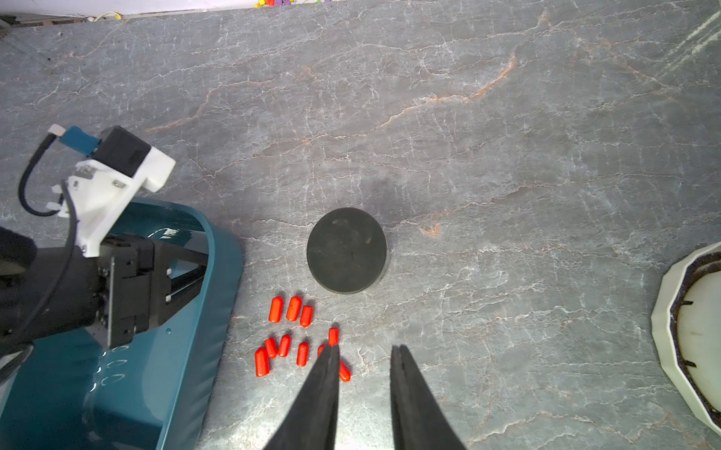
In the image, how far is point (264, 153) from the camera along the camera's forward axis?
31.5 centimetres

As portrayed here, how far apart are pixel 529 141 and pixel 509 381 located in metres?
0.225

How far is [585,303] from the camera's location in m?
0.231

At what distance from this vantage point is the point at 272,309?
0.860 ft

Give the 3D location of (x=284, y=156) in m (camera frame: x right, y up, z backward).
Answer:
(-0.096, 0.071, -0.310)

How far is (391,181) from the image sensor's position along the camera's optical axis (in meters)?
0.284

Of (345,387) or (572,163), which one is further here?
(572,163)

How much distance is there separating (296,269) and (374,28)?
30.7 cm

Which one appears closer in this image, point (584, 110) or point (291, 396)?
point (291, 396)

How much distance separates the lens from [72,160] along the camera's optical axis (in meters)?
0.354

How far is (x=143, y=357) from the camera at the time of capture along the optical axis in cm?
27.4

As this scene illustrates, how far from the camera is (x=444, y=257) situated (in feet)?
0.843

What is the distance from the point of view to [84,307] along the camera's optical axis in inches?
6.61

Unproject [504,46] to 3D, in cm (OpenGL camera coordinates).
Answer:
(17.2, 19.4, -30.5)

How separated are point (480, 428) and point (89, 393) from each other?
397 mm

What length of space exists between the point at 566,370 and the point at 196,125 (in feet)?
1.586

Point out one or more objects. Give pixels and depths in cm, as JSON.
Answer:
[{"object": "black round canister", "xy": [346, 255], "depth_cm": 21.1}]

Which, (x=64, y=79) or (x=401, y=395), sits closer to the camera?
(x=401, y=395)
